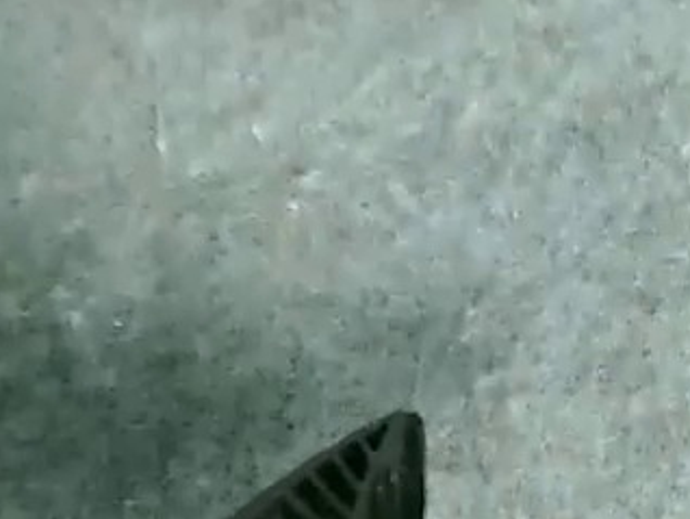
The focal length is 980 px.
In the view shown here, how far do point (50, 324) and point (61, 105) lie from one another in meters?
0.049

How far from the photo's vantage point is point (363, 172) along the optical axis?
216mm

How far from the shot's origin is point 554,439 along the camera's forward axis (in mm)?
198

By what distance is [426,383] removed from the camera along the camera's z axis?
0.204 metres

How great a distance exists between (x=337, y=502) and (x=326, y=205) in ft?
0.381

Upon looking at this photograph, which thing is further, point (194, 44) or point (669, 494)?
point (194, 44)

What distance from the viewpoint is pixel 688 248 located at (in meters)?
0.201

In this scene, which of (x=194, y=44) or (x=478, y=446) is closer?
(x=478, y=446)

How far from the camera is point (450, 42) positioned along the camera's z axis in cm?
21.9

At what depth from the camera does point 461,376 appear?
203 millimetres

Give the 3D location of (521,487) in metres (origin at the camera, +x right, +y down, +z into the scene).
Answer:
(0.036, 0.047, 0.197)

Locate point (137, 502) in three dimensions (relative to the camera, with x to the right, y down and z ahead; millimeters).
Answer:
(-41, 49, 210)

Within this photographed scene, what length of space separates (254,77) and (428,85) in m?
0.039

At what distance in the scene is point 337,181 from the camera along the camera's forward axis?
0.711ft

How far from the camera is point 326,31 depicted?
8.84 inches

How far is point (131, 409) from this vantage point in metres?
0.214

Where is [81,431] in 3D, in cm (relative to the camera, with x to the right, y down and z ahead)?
(-5.4, 3.5, 21.5)

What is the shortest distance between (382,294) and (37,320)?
73mm

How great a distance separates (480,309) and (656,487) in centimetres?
5.1
